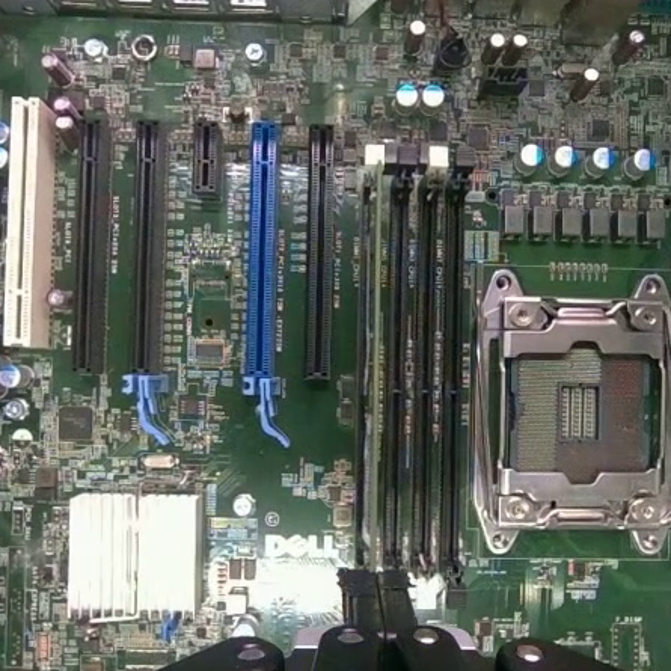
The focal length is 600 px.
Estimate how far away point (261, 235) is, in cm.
21.2
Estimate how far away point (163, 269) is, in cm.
21.5
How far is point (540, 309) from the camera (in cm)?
21.6
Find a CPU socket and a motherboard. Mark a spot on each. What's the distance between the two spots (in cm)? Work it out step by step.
CPU socket: at (581, 441), depth ~ 21.5 cm
Motherboard: at (433, 290), depth ~ 21.7 cm
Difference in the image plane ~ 7.7 cm
Depth difference = 21.7 - 21.5 = 0.2 cm
Distance = sqrt(difference in the image plane**2 + depth difference**2) = sqrt(7.7**2 + 0.2**2) = 7.7 cm
